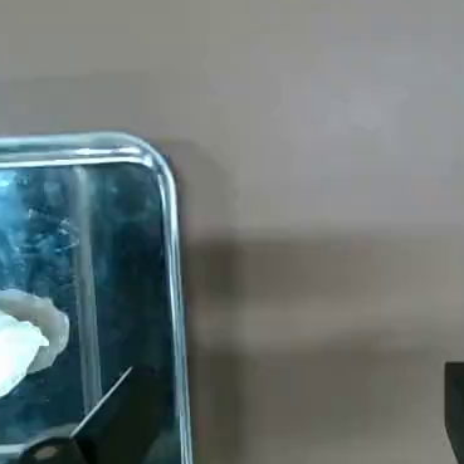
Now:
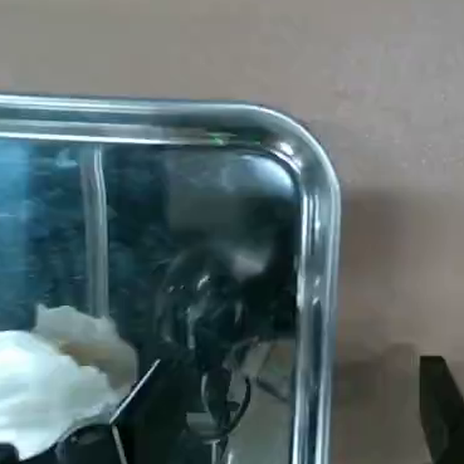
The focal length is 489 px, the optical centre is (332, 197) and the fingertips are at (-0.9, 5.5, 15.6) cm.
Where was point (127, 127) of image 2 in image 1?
[36, 155]
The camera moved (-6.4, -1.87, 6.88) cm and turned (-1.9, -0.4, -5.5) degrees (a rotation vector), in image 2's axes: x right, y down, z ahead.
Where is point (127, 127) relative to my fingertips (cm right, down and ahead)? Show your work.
In image 1: (36, 155)
Lens distortion: small
Corrected for the turn = (36, 155) rotated by (1.9, 0.4, 5.5) degrees = (46, 111)
Disparity in x = 46 - 127 = -81 px
Pixels from centre = 46 - 332 = -286 px
Depth = (focal length × move right - pixels from centre × move ahead) / disparity = (489 × (-6.4) - (-286) × 6.88) / (-81) = (-3129.6 - (-1967.68)) / (-81) = -1161.92 / (-81) = 14.3 cm
Right of the camera = (x - centre x) × depth / focal length = (127 - 332) × 14.3 / 489 = -6.0 cm
Down from the camera = (y - centre y) × depth / focal length = (127 - 197) × 14.3 / 489 = -2.0 cm
From the fingertips = (right, down, depth) - fingertips = (-6.0, -2.0, 14.3) - (-0.9, 5.5, 15.6) = (-5.1, -7.5, -1.3) cm
Between the fingers? no
